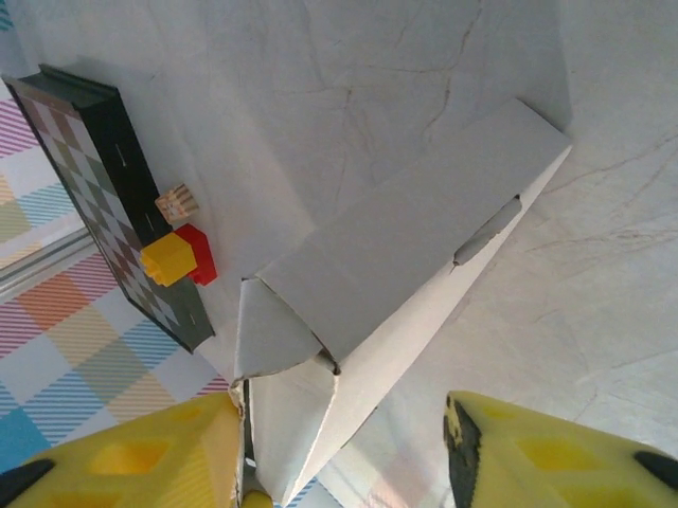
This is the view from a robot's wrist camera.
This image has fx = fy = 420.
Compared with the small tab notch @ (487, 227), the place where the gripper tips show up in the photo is lower.
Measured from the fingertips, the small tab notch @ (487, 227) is 0.068 meters away.
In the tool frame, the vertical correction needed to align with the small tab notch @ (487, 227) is 0.026 meters up.
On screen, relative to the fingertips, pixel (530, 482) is lower.
